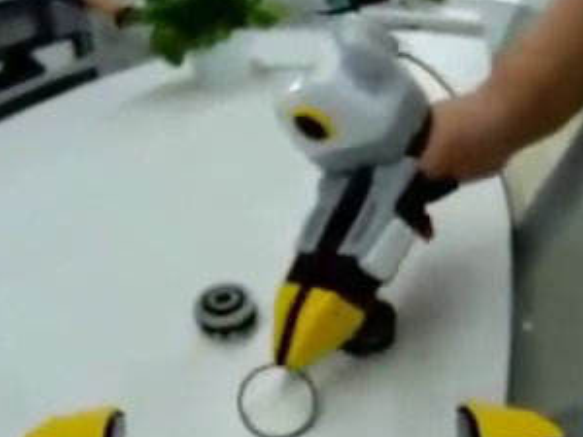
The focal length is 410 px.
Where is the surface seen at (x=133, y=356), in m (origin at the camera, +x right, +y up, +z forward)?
(-0.107, -0.093, 0.254)

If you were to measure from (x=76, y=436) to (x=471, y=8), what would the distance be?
5095 mm

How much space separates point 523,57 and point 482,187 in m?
0.204

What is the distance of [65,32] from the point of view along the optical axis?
2.383m

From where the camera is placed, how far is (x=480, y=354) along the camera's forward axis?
0.779ft

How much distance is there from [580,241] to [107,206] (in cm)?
47.0

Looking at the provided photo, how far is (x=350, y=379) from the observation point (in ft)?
0.763

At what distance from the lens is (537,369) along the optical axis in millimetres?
238

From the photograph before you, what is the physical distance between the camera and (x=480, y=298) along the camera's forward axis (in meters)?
0.282

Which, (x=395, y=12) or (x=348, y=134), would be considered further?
(x=395, y=12)

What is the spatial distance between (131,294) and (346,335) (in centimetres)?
18.4

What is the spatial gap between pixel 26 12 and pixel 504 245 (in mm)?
2952

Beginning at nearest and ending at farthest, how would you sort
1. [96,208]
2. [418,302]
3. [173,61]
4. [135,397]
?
[135,397] < [418,302] < [96,208] < [173,61]

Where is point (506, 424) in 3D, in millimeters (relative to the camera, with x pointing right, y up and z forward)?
(56, -53, 87)

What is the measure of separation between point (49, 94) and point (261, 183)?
2564 millimetres

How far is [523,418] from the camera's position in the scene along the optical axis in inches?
3.44

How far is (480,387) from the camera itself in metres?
0.217

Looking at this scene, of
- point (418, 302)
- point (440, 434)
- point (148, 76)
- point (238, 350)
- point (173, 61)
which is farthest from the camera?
point (148, 76)

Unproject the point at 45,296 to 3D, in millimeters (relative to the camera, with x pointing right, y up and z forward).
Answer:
(-212, -67, 307)

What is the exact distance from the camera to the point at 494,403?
0.205 metres

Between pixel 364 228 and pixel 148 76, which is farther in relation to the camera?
pixel 148 76

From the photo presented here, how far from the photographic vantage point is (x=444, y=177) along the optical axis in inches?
9.86

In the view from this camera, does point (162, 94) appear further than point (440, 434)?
Yes
